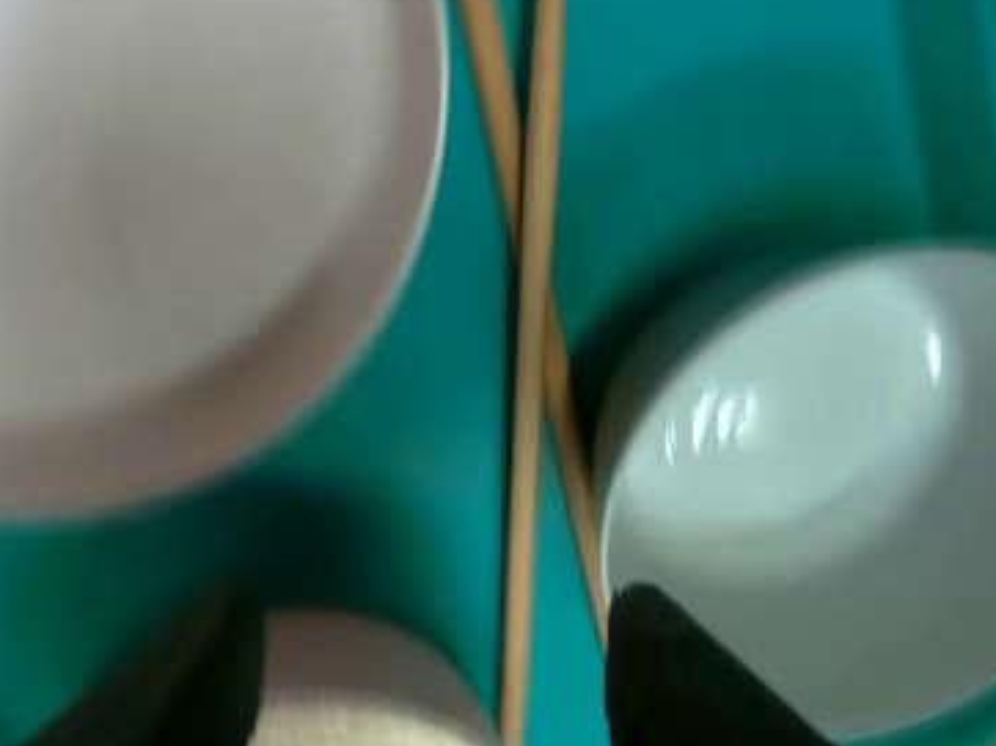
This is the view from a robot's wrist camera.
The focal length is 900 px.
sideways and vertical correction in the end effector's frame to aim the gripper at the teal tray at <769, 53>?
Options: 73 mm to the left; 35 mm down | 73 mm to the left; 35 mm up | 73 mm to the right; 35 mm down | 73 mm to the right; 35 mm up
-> 73 mm to the right; 35 mm up
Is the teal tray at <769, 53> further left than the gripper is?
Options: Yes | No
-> No
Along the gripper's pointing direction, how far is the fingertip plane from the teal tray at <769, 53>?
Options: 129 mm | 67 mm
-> 129 mm
